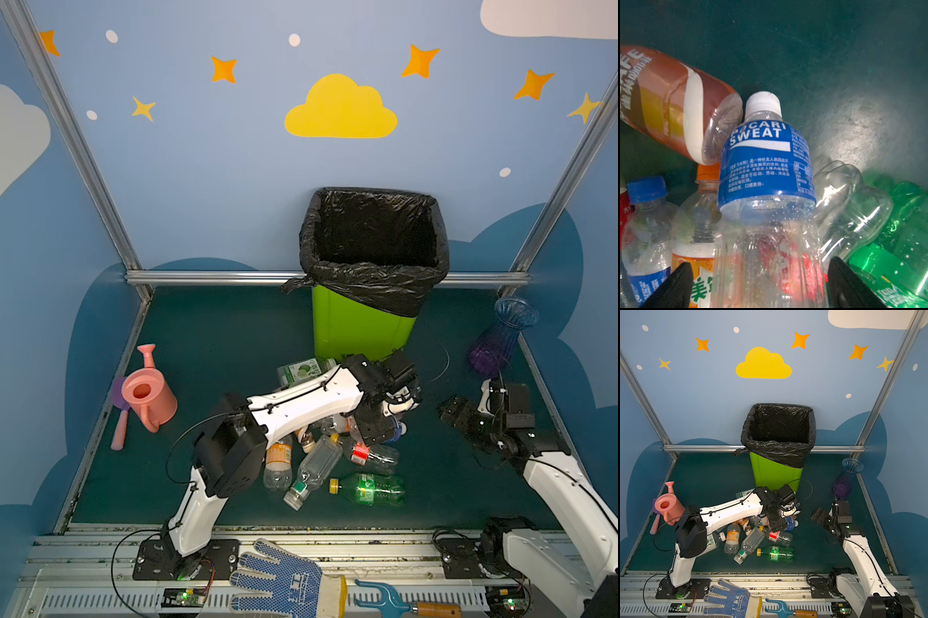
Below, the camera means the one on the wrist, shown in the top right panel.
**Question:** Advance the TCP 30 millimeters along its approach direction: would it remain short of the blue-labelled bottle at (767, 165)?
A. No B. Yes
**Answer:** A

